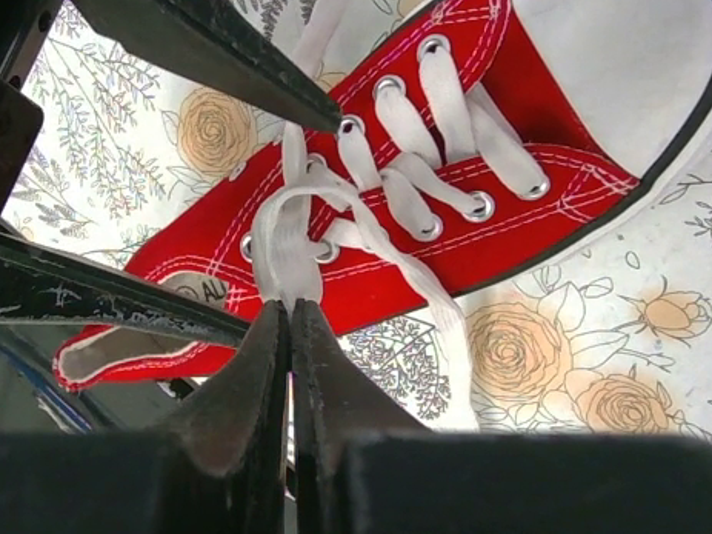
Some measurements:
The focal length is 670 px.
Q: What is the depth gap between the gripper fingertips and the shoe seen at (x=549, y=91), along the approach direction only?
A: 6.1 cm in the pointing direction.
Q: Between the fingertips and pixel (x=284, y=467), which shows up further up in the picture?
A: In the picture, the fingertips appear further up.
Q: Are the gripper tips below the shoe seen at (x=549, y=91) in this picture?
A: Yes.
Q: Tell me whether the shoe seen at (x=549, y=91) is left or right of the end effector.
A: right
